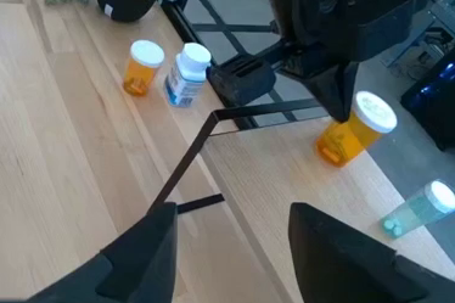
So how far away from us is the white cap at x=147, y=52 in this picture? Report lengths in cm. Roughly is fine.
Depth: 52 cm.
Find which of the small white bottle at x=185, y=79 and the orange bottle at x=347, y=136 is closer to the robot's fingertips.
The orange bottle is nearer.
Align with the white cap at x=147, y=52: left or right?
I'd say left.
